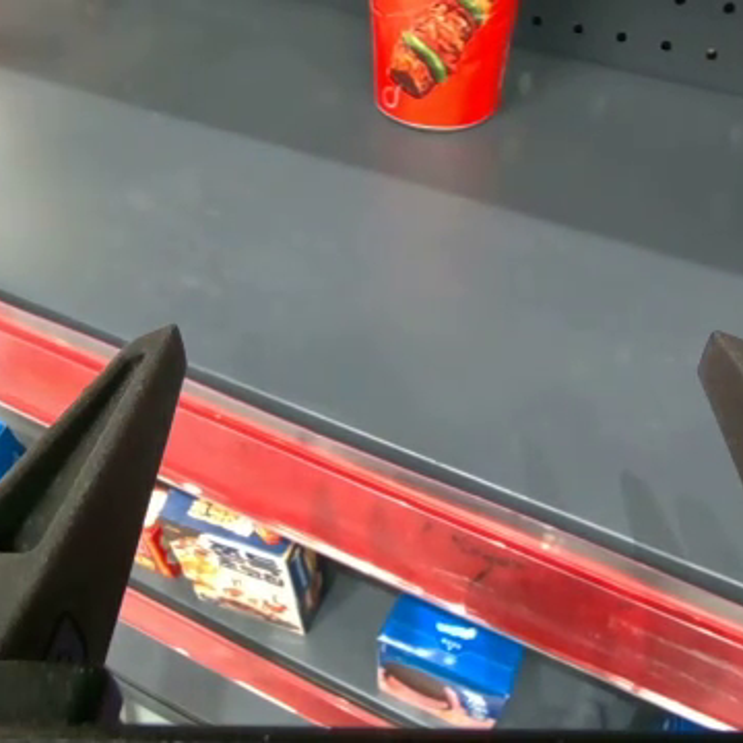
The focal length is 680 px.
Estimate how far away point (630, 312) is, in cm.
26.4
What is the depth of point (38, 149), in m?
0.32
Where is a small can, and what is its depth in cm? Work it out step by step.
Pixel: (440, 40)
Opposite edges: (374, 65), (504, 65)
Apparent size = 504 − 374 = 130 px
Actual size ≈ 6.3 cm
Distance = focal length × actual size ÷ apparent size = 680 × 6.3 ÷ 130 = 33.0 cm
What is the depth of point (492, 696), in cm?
39.6
